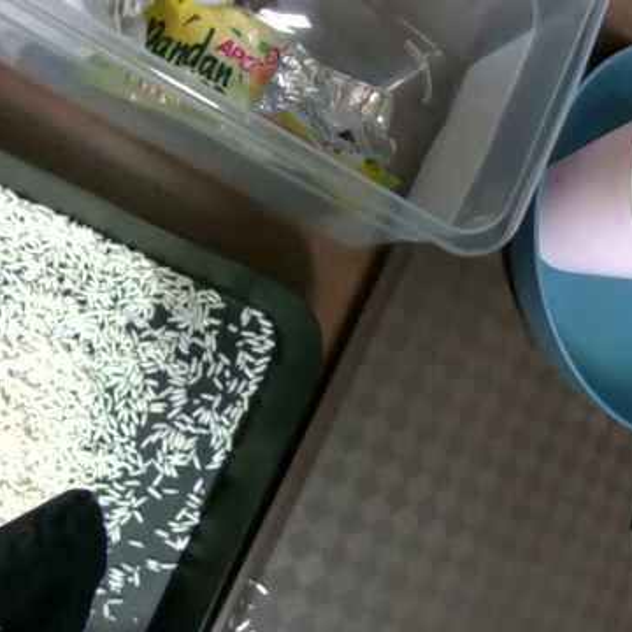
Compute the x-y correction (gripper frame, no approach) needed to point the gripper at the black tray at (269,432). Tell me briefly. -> Move 42 mm left and 84 mm down.
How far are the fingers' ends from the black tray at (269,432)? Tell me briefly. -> 163 mm, roughly.
